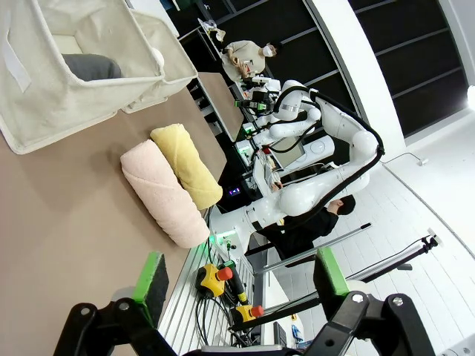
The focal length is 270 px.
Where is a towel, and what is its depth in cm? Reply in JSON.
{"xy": [147, 170], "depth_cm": 43.3}
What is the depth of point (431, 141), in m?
3.896
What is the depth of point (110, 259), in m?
0.342
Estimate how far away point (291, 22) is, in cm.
395.1
